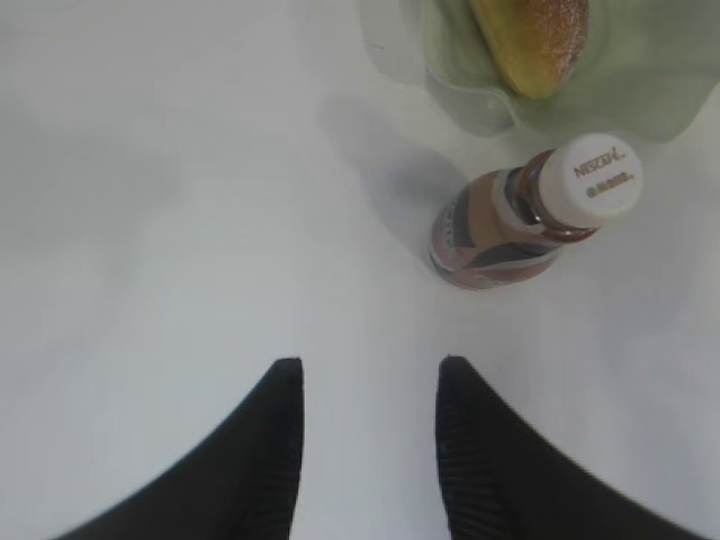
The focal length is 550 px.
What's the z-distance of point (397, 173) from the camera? About 362 mm.
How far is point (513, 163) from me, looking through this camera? It's 372 mm away.
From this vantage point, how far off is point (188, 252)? 341 mm from the camera.
